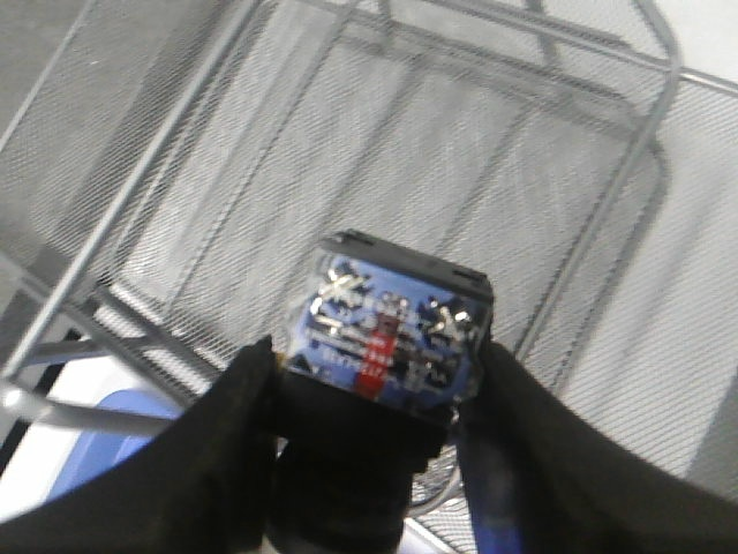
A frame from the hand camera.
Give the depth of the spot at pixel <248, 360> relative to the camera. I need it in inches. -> 4.3 in.
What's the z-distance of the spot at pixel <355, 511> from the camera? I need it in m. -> 0.099 m.
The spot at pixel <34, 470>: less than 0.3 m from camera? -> No.
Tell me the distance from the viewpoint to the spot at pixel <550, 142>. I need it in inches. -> 11.7 in.
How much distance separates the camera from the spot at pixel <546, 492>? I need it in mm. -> 73 mm.
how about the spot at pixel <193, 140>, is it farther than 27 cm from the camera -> Yes.
